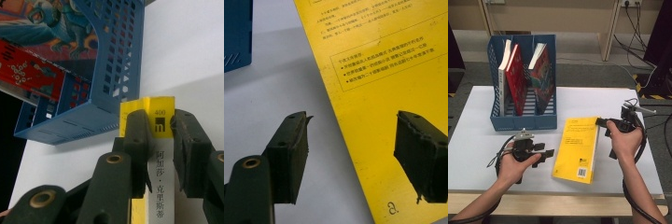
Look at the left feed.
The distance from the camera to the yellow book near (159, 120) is 102mm.
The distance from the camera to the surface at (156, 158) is 99mm.
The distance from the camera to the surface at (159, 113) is 102mm.
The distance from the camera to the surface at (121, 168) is 67mm.
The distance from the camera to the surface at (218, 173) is 59mm.
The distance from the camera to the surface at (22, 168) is 566mm.
